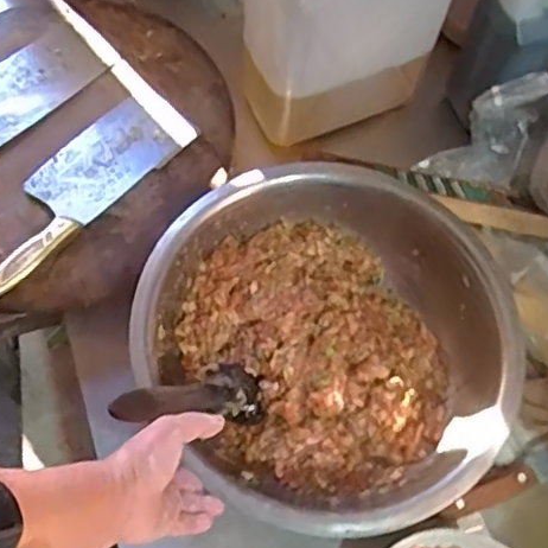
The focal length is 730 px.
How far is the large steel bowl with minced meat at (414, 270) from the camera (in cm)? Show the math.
Endpoints: (130, 353), (526, 353)
True span ≈ 38.2 cm
Span in pixels = 526 − 130 = 396 px
Depth = focal length × true span / span in pixels = 730 × 38.2 / 396 = 70.4 cm
